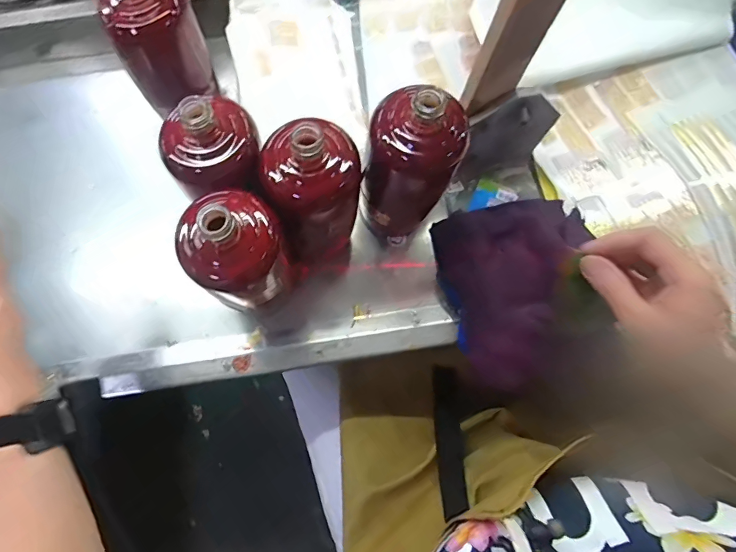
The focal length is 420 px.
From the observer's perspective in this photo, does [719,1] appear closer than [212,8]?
No

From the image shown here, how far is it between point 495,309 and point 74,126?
0.57 m

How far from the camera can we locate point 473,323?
1.365 feet

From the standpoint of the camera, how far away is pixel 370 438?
0.54m

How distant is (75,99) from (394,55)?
42.8 cm

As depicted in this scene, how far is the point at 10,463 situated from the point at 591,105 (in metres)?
0.67

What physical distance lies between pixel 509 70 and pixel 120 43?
345 millimetres

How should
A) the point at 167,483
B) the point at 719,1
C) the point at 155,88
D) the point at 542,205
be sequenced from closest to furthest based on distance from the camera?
the point at 155,88 < the point at 542,205 < the point at 719,1 < the point at 167,483

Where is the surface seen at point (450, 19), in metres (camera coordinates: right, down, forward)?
(0.102, -0.327, 0.554)

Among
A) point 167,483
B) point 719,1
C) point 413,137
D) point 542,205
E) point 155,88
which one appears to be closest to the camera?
point 413,137

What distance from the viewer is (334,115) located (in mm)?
518

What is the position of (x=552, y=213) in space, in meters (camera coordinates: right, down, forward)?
(0.203, -0.070, 0.498)

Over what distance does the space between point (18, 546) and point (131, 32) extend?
1.357 feet

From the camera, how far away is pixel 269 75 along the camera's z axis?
51.4cm

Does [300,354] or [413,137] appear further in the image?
[300,354]

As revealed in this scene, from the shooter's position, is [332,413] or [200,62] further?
[332,413]

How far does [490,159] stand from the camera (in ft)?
1.66

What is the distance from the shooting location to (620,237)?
0.36m

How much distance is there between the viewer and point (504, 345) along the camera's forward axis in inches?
16.39

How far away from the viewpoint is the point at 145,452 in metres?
0.96

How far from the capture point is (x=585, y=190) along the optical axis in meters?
0.52

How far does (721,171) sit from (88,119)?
2.612 ft

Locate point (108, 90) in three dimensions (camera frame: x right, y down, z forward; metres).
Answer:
(-0.355, -0.253, 0.538)
